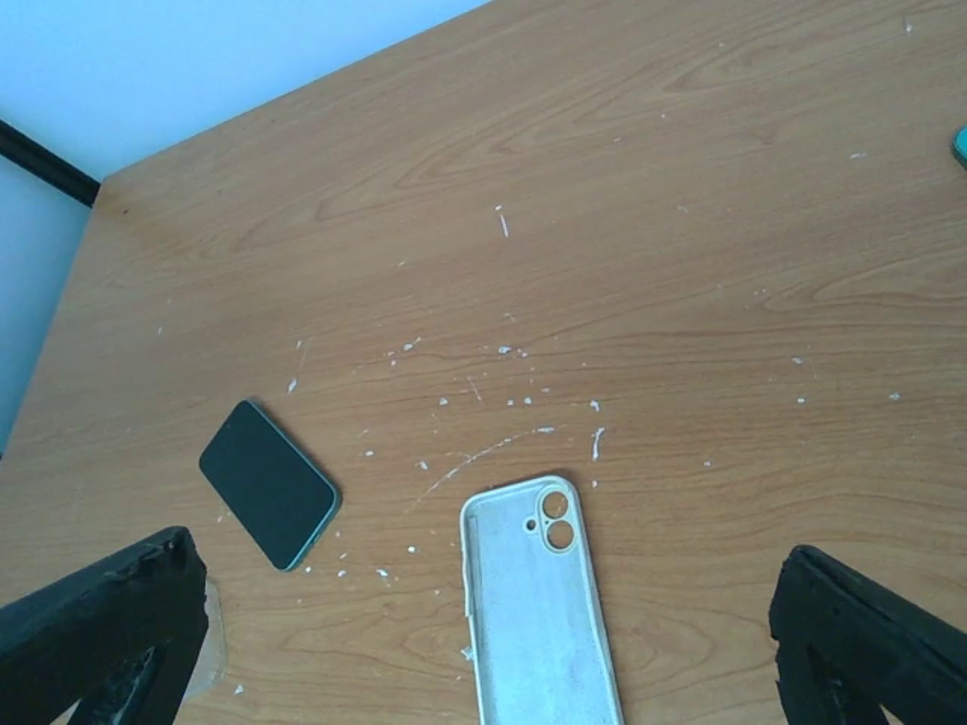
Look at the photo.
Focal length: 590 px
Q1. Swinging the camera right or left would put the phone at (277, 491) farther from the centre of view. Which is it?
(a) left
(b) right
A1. b

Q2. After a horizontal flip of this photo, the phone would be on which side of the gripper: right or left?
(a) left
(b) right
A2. b

